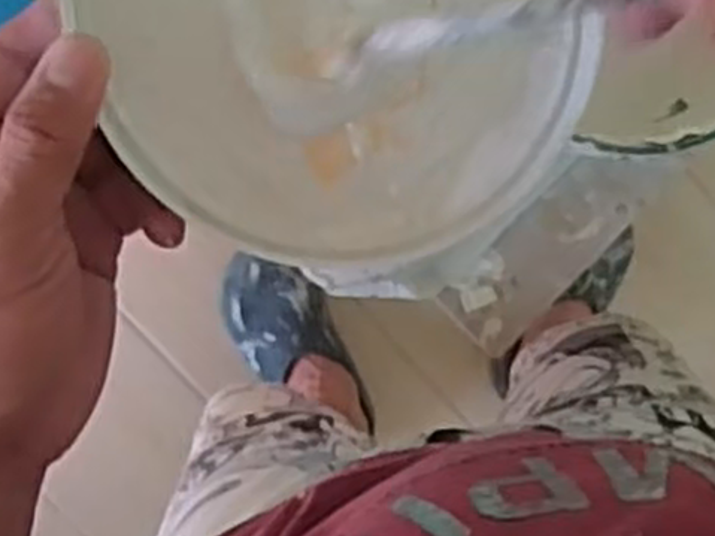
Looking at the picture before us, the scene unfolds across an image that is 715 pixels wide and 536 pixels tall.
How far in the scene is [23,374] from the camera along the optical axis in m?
0.333

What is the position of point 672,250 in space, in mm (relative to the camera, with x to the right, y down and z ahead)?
(386, -23, 1344)

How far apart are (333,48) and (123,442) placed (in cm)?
102.1

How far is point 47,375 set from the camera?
0.342 metres

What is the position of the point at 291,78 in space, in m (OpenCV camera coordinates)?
(-0.021, -0.062, 0.358)

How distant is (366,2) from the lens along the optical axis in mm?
362

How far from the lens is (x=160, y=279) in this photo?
1294 mm

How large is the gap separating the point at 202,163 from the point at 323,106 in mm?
43

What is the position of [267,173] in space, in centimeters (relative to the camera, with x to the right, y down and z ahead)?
(-2.8, -3.1, 36.5)

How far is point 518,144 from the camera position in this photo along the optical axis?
1.242 ft

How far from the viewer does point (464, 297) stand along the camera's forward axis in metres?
0.712

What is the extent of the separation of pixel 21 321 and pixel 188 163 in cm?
7.1

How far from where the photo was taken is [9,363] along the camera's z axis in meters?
0.328

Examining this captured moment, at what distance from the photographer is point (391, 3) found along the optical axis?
1.195ft

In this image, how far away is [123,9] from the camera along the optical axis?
351 millimetres
